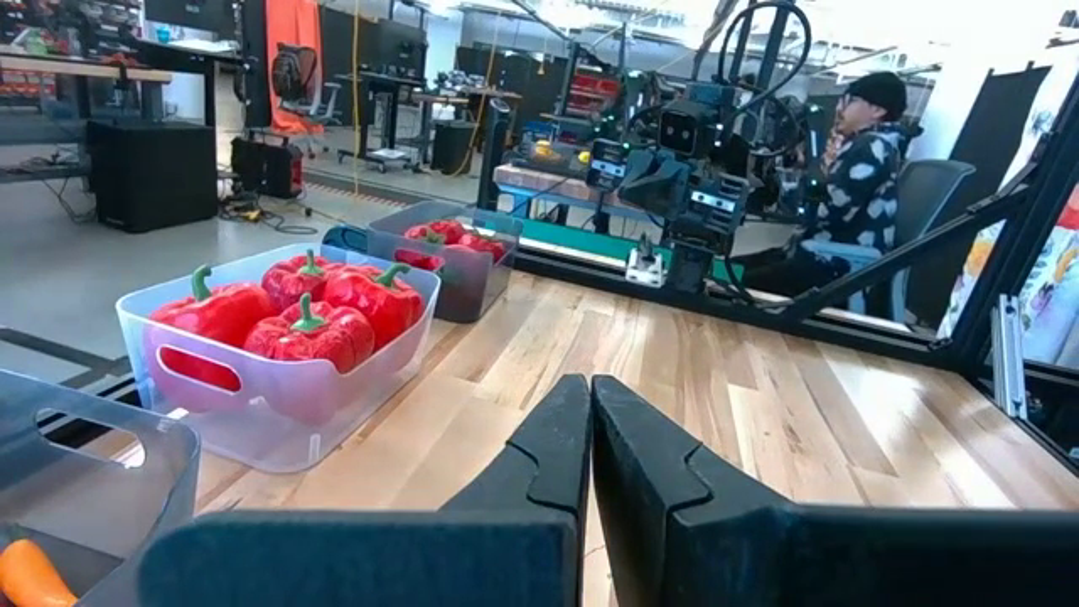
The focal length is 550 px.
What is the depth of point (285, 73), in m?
4.085
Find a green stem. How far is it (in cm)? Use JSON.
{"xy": [309, 322], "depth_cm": 33.6}
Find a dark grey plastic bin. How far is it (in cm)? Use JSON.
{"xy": [474, 277], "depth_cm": 56.2}
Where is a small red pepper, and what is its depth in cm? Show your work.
Position in the image: (365, 287)
Opposite edges: (348, 267), (410, 325)
Apparent size = √((410 - 348)² + (325 - 267)²) = 85 px
Physical size ≈ 6.8 cm
Depth = focal length · physical size / apparent size = 550 · 6.8 / 85 = 44.0 cm
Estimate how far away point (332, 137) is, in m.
4.944
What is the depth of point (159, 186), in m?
3.141
